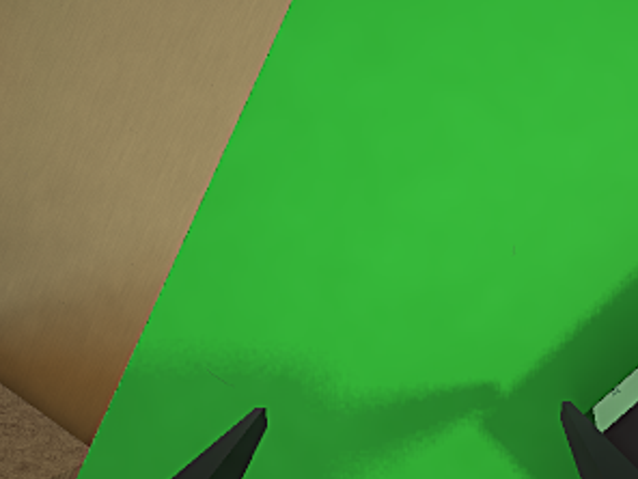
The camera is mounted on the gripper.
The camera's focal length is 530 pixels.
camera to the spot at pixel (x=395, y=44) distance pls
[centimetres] Maybe 20.3 cm.
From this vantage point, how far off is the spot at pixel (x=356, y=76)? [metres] It's about 0.210 m away.
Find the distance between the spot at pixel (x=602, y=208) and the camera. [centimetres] Estimated at 16.6 cm.
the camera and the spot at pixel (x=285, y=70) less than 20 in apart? yes
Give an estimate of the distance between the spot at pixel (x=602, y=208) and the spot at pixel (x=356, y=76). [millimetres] approx 105 mm
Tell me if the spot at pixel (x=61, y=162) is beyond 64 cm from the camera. yes
